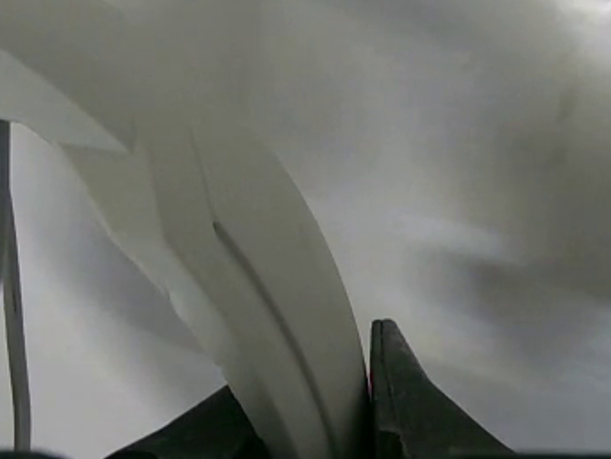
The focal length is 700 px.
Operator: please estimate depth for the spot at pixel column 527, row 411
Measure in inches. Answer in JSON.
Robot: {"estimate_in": 6.7}
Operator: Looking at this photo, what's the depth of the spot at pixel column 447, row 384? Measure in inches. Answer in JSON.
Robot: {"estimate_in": 7.2}
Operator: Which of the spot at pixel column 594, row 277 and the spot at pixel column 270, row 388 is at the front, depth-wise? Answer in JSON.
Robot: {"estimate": "spot at pixel column 270, row 388"}
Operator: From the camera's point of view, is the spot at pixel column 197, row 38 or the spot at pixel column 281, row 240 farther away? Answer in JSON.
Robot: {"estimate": "spot at pixel column 197, row 38"}
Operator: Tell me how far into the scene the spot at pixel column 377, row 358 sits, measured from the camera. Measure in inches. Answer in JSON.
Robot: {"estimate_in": 4.6}
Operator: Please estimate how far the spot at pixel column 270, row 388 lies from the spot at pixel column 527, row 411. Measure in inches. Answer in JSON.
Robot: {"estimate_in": 4.2}
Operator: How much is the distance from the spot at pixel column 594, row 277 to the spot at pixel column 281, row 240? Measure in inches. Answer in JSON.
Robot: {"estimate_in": 3.3}
